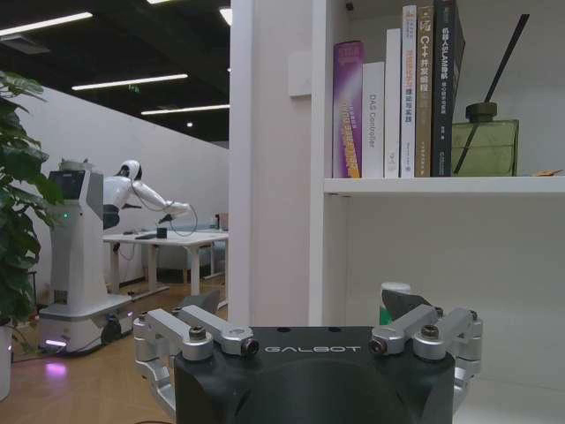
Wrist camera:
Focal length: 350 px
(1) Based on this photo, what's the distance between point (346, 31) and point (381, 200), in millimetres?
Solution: 311 millimetres
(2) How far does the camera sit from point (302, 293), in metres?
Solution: 0.723 metres
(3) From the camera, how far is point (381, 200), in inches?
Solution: 25.8 inches
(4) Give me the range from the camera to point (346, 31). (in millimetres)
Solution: 614 millimetres
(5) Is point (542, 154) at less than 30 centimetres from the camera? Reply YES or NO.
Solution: NO
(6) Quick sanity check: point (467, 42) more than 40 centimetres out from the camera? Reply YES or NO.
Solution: YES
